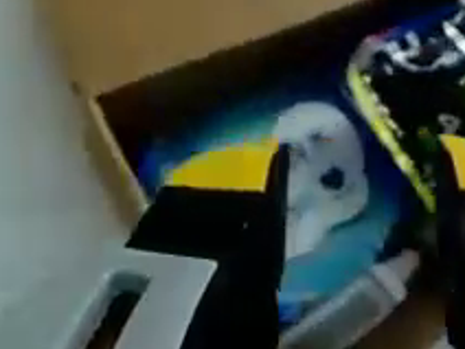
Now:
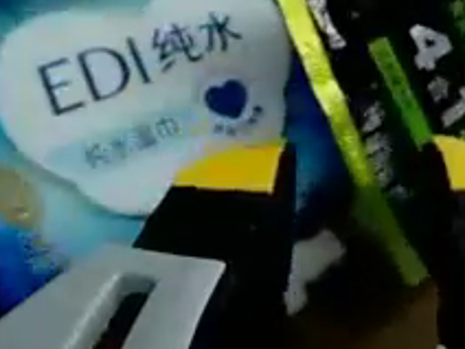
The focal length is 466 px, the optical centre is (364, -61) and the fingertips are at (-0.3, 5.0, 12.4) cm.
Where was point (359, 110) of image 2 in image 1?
[421, 168]
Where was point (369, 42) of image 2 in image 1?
[417, 130]
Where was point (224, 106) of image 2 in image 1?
[332, 184]
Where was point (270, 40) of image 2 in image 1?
[349, 138]
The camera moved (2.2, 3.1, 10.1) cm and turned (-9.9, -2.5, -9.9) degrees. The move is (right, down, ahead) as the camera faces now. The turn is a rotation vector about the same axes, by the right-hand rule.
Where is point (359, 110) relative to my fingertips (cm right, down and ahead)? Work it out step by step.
Same point in image 1: (421, 168)
Lens distortion: too large to triangulate
Depth ≈ 12.1 cm
Right of the camera ≈ -0.1 cm
Down from the camera ≈ 4.6 cm
From the fingertips = (right, down, depth) - fingertips = (-0.1, 4.6, 12.1) - (-0.3, 5.0, 12.4) = (0.2, -0.4, -0.3) cm
Would closing now pinch that exact spot? yes
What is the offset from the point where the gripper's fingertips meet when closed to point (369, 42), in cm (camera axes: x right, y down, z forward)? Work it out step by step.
Same point in image 1: (417, 130)
Lens distortion: too large to triangulate
Depth ≈ 13.1 cm
Right of the camera = (x - centre x) × depth / focal length = (369 - 364) × 13.1 / 466 = 0.1 cm
Down from the camera = (y - centre y) × depth / focal length = (42 - (-61)) × 13.1 / 466 = 2.9 cm
From the fingertips = (right, down, depth) - fingertips = (0.1, 2.9, 13.1) - (-0.3, 5.0, 12.4) = (0.4, -2.1, 0.7) cm
Would closing now pinch that exact spot? no
